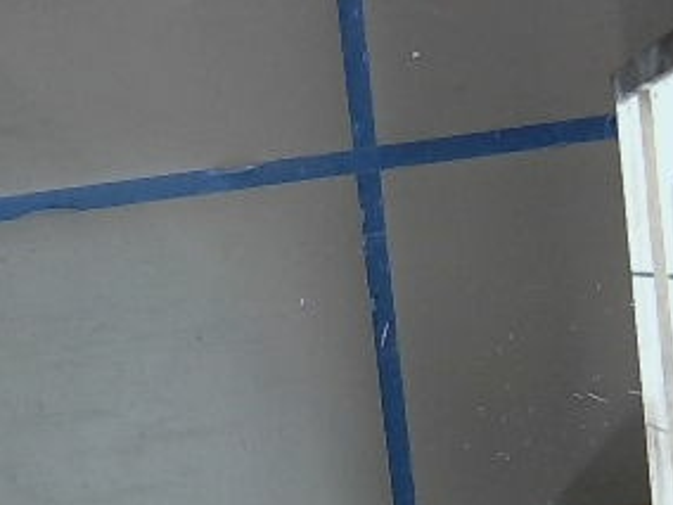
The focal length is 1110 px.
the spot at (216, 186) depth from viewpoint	457 millimetres
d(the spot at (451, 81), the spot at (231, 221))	105 millimetres
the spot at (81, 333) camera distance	461 millimetres
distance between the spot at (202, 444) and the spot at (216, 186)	110 millimetres
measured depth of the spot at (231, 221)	459 millimetres
